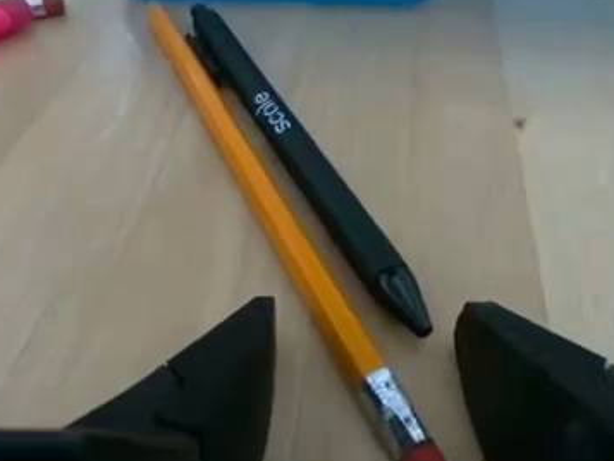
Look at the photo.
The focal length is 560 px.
Q1. In gripper terms, how much left/right and up/down until the tool tip points at the black pen located at column 377, row 262?
A1. right by 0.2 centimeters / up by 1.2 centimeters

Q2. Straight-line distance, gripper fingertips to the orange pencil located at column 415, row 451?
A2. 3.0 centimeters

